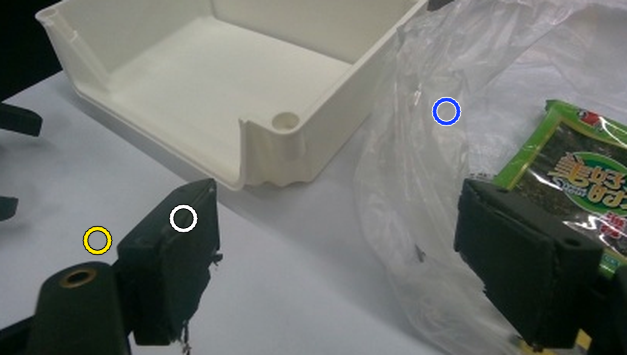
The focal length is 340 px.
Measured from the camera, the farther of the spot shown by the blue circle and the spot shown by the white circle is the spot shown by the blue circle.
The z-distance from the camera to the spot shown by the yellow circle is 24 centimetres.
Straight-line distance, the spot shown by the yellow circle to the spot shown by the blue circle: 25 centimetres.
